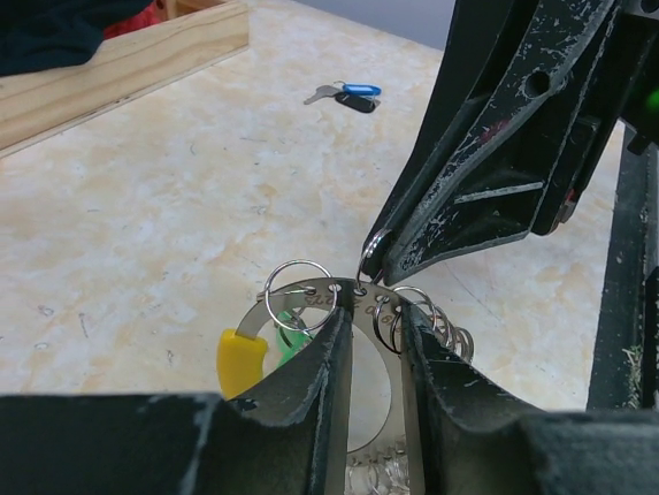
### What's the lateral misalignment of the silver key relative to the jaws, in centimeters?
6 cm to the left.

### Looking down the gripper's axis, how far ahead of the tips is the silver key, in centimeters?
39 cm.

